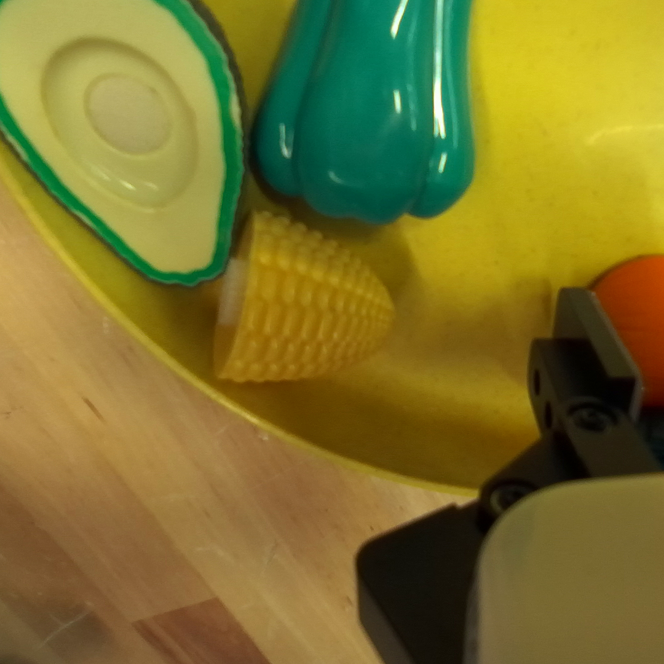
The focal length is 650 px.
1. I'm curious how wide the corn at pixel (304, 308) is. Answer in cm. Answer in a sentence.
The width across the corn at pixel (304, 308) works out to 4.0 centimeters.
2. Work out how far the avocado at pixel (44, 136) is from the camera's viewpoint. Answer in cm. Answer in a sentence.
From the lens, the avocado at pixel (44, 136) is about 12.6 centimeters away.
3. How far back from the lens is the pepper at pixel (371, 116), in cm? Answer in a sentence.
The z-distance from the camera to the pepper at pixel (371, 116) is 12.4 centimeters.
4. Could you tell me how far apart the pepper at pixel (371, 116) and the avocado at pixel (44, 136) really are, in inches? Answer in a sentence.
From the pepper at pixel (371, 116) to the avocado at pixel (44, 136) it is 2.5 inches.
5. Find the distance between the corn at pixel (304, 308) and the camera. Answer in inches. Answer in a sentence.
The z-distance from the camera to the corn at pixel (304, 308) is 5.3 inches.
